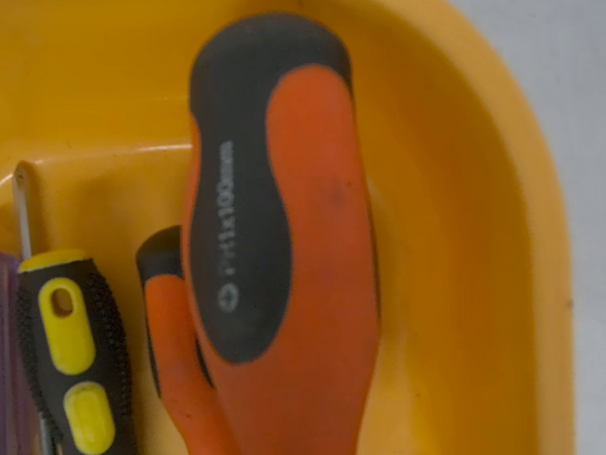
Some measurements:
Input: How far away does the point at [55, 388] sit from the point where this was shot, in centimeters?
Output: The point at [55, 388] sits about 11.1 centimeters away.
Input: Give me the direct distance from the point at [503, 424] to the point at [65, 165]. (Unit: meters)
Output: The distance is about 0.133 meters.
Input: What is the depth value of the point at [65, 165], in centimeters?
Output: It's about 13.9 centimeters away.
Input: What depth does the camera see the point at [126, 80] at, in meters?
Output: About 0.112 meters.
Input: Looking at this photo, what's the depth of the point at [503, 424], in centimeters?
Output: Depth: 7.8 centimeters.
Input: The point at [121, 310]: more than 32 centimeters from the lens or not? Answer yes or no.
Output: no
